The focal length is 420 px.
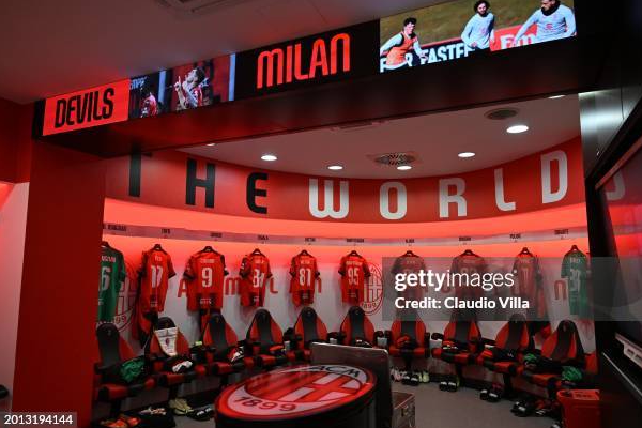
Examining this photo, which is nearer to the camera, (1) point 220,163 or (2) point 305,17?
(2) point 305,17

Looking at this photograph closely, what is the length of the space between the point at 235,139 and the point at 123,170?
197 cm

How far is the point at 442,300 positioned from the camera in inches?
244

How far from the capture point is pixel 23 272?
301 centimetres

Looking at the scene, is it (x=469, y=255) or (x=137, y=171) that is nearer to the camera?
(x=137, y=171)

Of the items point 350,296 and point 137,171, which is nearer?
point 137,171

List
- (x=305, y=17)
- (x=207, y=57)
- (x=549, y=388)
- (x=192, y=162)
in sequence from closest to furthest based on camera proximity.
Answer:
(x=305, y=17) < (x=207, y=57) < (x=549, y=388) < (x=192, y=162)

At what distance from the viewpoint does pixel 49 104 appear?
3.13 meters

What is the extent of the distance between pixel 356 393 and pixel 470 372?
4153 mm

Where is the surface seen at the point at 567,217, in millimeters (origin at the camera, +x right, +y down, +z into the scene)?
(2931, 45, 5001)

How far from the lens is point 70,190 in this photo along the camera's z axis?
3.36 metres

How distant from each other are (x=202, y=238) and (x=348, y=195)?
223 centimetres

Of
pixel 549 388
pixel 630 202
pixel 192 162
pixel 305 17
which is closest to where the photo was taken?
pixel 630 202

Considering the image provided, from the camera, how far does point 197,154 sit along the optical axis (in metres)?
5.20

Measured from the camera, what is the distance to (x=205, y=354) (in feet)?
15.7

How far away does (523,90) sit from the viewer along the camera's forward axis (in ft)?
7.06

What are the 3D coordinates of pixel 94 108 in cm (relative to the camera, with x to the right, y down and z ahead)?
(-156, -73, 292)

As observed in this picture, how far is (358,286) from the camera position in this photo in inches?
248

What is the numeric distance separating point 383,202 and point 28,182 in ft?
14.7

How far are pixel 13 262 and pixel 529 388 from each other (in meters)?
5.32

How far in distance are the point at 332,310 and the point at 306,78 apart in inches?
188

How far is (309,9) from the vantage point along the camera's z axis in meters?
2.05

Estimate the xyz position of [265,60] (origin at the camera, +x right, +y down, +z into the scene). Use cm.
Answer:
(-31, -86, 237)
